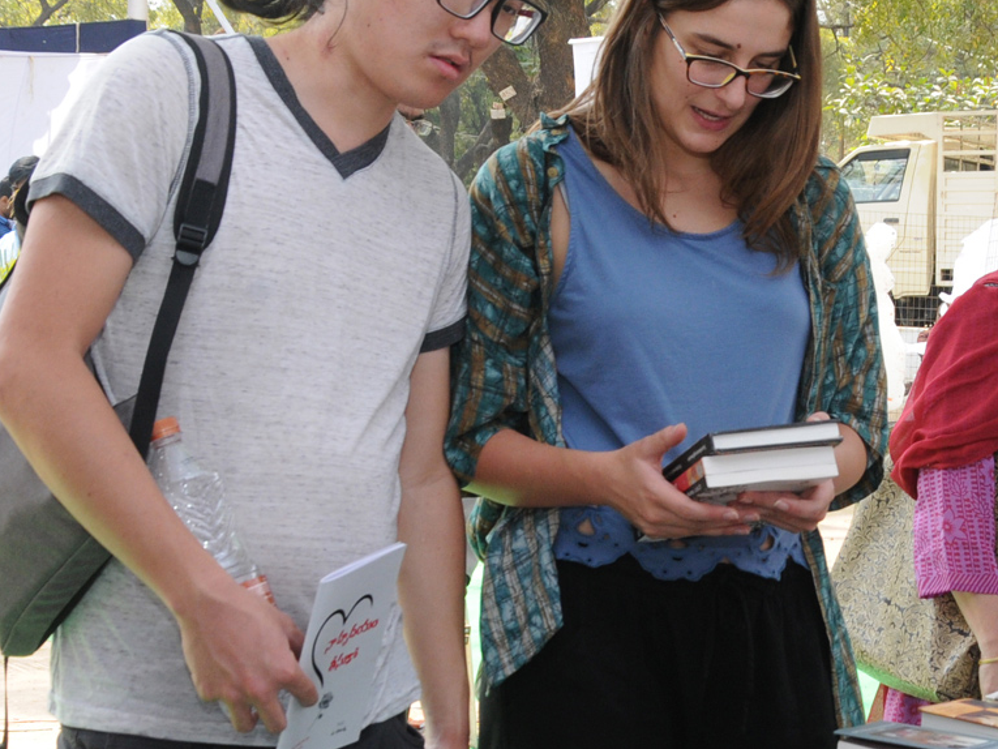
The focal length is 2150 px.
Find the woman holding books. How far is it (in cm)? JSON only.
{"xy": [650, 359], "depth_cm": 209.1}
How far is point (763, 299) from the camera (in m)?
2.152
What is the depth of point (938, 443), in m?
2.719
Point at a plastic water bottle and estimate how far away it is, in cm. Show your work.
Pixel: (202, 505)
Edges: (153, 427), (272, 603)
Apparent span = √((272 - 153)² + (603 - 427)²) = 212 px
Actual span ≈ 17.6 cm
Depth = focal length × actual span / apparent span = 2150 × 17.6 / 212 = 178.5 cm
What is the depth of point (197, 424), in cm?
179.7
